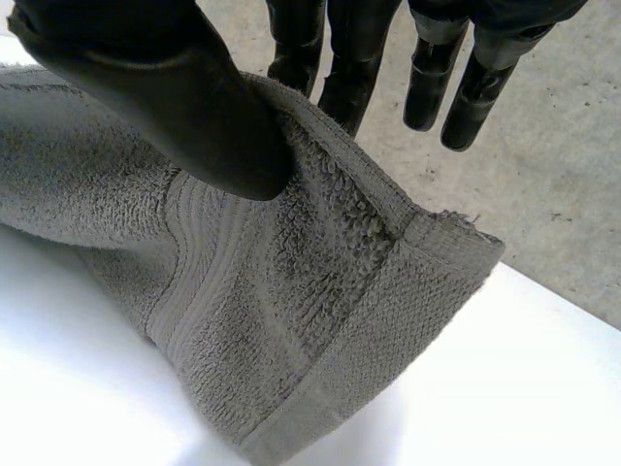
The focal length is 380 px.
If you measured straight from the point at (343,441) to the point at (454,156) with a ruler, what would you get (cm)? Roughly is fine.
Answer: 52 centimetres
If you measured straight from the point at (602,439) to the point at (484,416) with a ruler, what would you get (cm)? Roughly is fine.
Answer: 13 centimetres
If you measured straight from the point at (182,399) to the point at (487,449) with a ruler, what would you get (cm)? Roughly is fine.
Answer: 24 centimetres
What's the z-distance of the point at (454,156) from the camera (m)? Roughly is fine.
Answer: 0.64 metres
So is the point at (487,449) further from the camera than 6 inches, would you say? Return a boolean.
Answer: True
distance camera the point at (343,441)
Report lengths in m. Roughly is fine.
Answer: 0.26 metres
